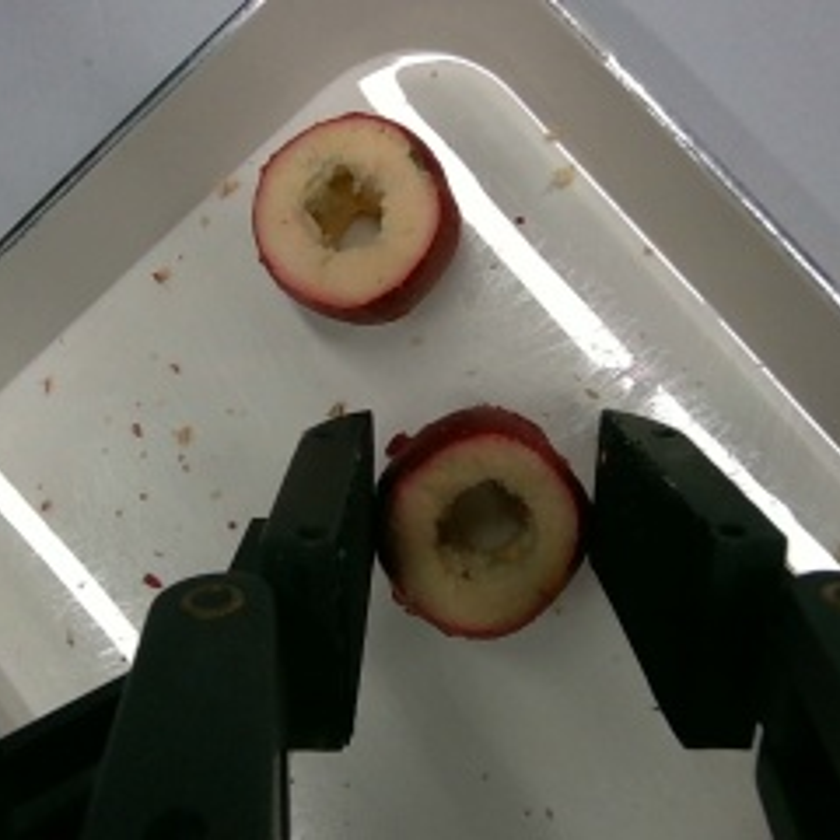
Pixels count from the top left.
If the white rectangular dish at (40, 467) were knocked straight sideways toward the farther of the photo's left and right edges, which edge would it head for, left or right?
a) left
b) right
b
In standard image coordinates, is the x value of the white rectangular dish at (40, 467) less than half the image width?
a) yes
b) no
a
